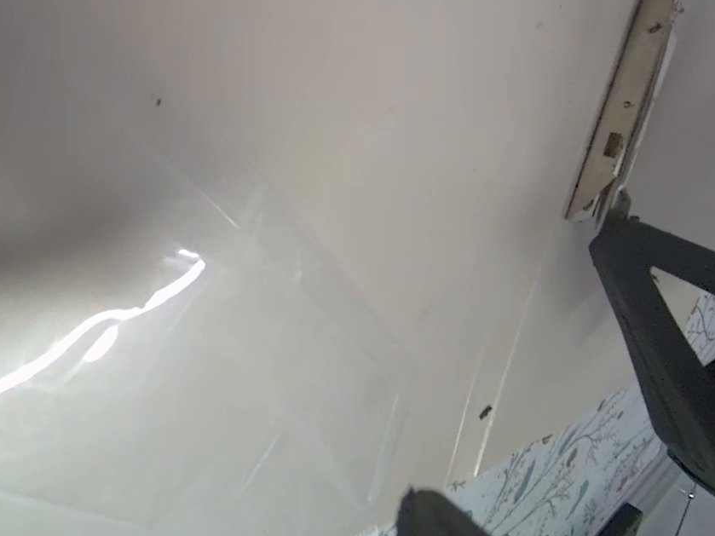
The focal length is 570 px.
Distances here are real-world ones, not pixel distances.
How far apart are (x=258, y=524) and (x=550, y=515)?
260 mm

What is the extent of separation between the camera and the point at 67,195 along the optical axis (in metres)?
0.083

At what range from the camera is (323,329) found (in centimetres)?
15.0

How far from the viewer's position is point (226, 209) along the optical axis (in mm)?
110

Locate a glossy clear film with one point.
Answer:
[77, 383]

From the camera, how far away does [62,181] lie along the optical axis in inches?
3.20

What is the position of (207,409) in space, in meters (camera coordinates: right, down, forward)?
(-0.033, 0.030, 0.128)

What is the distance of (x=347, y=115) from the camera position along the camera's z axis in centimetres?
12.6

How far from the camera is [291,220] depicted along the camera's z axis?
0.411ft

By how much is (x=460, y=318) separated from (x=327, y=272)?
7.5cm

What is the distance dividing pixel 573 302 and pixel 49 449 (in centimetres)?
22.7

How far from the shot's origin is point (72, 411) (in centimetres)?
10.0

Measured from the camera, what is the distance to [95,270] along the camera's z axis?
0.092 metres

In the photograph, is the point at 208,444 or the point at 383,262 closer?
the point at 208,444

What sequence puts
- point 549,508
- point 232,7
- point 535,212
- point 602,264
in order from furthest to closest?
point 549,508 → point 602,264 → point 535,212 → point 232,7

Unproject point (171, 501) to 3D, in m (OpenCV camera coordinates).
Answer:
(-0.042, 0.051, 0.132)

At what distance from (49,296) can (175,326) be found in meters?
0.029

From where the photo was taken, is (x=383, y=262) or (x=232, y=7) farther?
(x=383, y=262)
